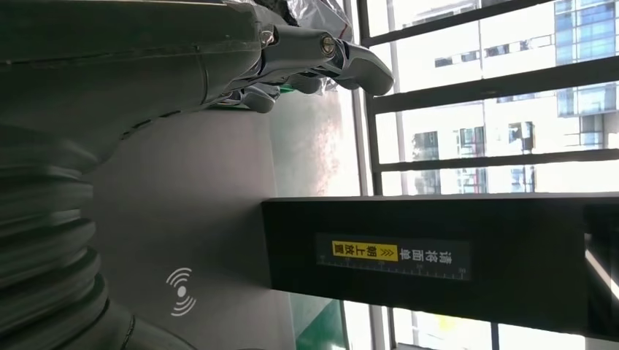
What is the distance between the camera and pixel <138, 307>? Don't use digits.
thirty-one centimetres
